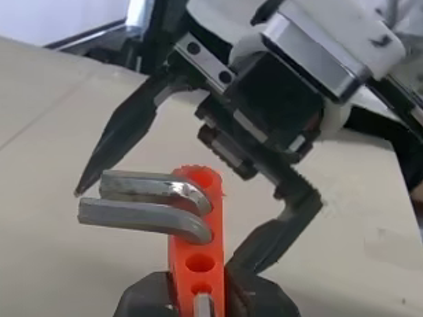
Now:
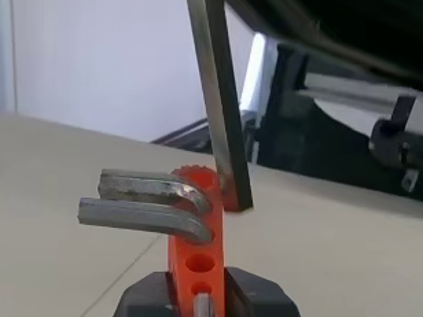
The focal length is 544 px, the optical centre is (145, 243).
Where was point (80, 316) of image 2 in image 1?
out of view
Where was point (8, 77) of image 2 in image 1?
out of view
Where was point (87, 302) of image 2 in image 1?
out of view
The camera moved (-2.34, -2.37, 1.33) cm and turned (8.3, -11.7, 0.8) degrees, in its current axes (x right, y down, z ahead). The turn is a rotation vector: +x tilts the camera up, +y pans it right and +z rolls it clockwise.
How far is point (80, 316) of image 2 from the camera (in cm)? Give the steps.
Same point in image 1: out of view, so can't triangulate
Depth ≈ 40.8 cm
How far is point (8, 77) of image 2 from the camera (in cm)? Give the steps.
Same point in image 1: out of view, so can't triangulate
Depth ≈ 111.2 cm
